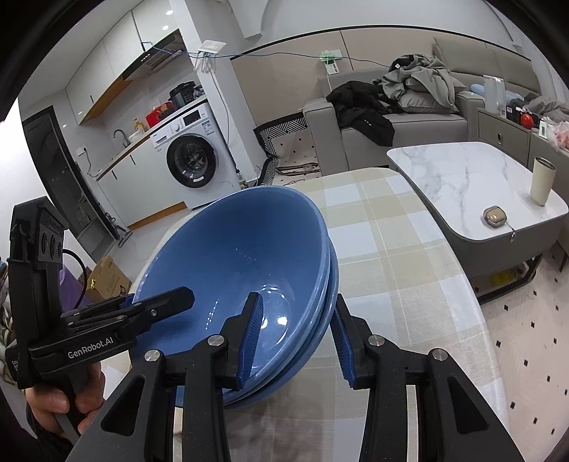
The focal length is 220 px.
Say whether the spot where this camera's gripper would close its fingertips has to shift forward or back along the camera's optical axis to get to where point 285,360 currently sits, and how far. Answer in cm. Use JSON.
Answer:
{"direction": "back", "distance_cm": 4.6}

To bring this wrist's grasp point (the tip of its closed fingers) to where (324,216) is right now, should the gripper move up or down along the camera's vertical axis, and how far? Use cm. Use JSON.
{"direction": "up", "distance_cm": 9.4}

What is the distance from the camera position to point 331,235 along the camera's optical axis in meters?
0.369

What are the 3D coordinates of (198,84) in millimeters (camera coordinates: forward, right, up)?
(1470, -889, 1511)

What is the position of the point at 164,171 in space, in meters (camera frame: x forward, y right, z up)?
(1.684, -1.211, 0.694)

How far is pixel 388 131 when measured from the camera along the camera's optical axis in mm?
1124

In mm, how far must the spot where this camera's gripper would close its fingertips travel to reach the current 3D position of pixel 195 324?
103

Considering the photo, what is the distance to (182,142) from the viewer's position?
1413mm

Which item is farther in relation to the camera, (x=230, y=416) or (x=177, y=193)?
(x=177, y=193)

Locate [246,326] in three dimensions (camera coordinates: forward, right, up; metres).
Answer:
(0.085, -0.020, -0.034)

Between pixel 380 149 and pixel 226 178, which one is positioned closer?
pixel 380 149

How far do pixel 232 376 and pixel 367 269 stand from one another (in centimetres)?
26.1

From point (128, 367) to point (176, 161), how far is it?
1.711 meters

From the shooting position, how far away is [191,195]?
1794mm

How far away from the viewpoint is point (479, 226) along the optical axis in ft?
1.179

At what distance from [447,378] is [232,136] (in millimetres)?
1744

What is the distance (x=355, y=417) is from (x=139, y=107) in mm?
2912

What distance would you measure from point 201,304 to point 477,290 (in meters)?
0.844

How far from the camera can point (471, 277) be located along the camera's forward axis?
16.16 inches

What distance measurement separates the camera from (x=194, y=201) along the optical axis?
1831 mm

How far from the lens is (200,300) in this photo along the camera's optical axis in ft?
0.600

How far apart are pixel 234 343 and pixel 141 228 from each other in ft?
8.944

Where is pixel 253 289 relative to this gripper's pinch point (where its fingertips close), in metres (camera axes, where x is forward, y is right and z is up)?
(0.061, -0.038, -0.003)

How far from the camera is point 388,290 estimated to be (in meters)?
0.256

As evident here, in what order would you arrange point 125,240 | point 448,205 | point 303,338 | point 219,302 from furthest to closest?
point 125,240 > point 448,205 > point 219,302 > point 303,338

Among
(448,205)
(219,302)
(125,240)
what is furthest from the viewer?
(125,240)
